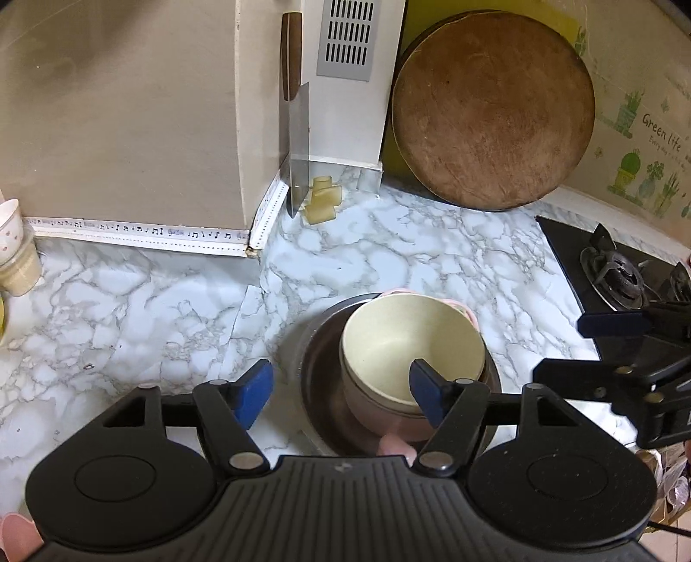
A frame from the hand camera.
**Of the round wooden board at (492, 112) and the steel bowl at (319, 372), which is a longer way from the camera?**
round wooden board

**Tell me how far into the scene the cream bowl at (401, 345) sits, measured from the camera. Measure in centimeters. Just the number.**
28.9

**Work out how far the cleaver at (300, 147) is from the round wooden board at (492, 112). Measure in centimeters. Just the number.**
31.5

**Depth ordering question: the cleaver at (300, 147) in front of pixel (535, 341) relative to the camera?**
no

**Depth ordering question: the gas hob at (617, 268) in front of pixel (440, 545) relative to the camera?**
no

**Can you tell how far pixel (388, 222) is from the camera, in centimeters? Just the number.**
51.6

